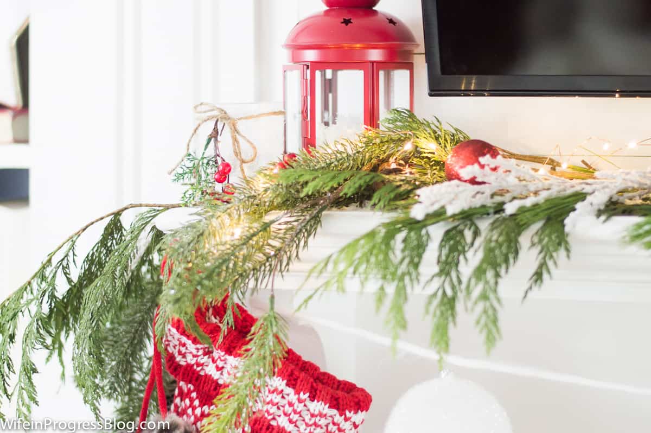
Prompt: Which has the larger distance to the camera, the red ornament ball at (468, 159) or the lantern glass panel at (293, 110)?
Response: The lantern glass panel.

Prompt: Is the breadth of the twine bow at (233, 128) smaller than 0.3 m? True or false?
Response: True.

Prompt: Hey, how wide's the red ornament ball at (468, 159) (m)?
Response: Approximately 0.059 m.

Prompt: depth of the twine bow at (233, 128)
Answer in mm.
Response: Approximately 1156 mm.

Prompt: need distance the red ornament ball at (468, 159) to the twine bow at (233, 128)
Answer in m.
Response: Approximately 0.308 m.

